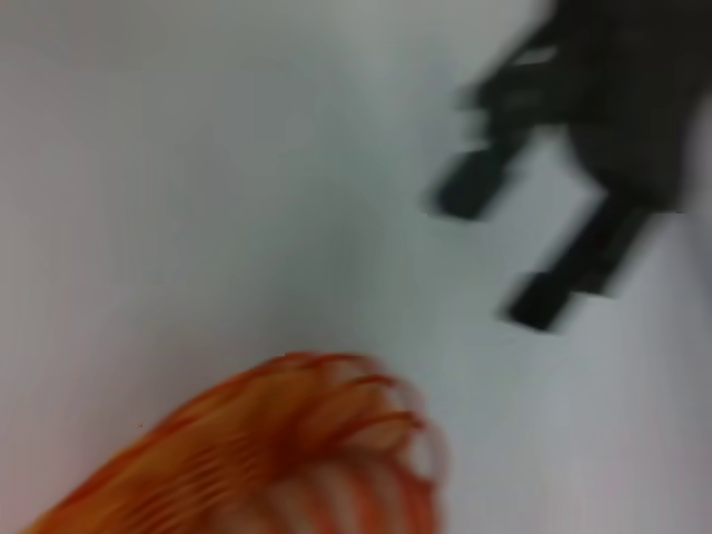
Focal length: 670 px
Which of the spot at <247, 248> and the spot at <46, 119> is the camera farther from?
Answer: the spot at <247, 248>
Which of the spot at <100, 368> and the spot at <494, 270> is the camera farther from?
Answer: the spot at <494, 270>
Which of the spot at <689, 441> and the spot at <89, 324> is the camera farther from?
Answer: the spot at <689, 441>
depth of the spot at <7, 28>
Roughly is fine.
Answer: 23 centimetres
